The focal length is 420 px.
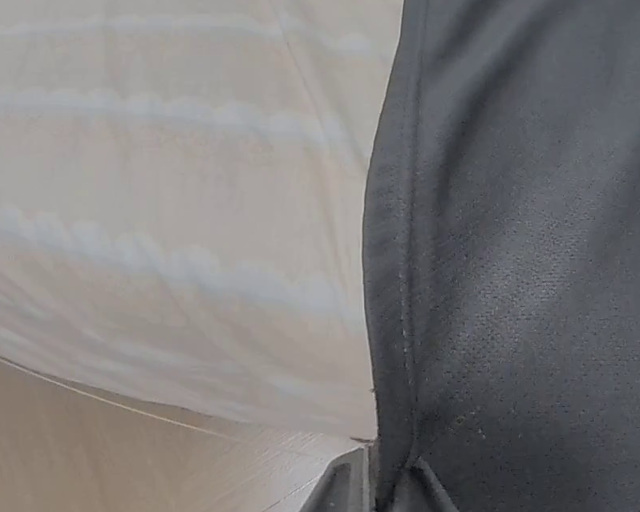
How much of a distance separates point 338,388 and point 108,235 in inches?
5.22

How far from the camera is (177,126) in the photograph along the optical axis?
0.199 m

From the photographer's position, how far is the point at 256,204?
0.177 meters

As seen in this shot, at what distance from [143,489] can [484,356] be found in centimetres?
55.3

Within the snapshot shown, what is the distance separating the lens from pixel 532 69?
0.573 feet

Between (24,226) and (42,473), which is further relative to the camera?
(42,473)

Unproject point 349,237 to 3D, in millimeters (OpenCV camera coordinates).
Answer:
(12, -7, 168)

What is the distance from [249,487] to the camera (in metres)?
0.499

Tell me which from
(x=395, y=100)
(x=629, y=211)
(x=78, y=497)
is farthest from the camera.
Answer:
(x=78, y=497)

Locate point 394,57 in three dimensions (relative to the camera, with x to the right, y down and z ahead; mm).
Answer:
(39, -109, 212)

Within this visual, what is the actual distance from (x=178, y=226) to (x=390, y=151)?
9.6 cm

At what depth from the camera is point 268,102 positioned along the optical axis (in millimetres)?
200

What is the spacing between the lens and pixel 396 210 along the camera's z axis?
0.484 ft

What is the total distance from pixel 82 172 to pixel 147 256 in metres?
0.061

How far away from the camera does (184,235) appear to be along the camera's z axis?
178mm

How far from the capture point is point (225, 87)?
20.8 cm

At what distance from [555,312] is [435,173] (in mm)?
68

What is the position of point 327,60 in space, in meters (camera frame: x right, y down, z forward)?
(0.002, -0.106, 0.213)

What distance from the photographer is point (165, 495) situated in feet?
1.638

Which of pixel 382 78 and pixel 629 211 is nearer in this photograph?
pixel 629 211

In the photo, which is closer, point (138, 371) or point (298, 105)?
point (298, 105)

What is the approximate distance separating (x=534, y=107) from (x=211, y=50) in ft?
0.583

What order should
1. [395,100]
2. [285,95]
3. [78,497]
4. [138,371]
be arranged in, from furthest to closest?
1. [78,497]
2. [138,371]
3. [285,95]
4. [395,100]
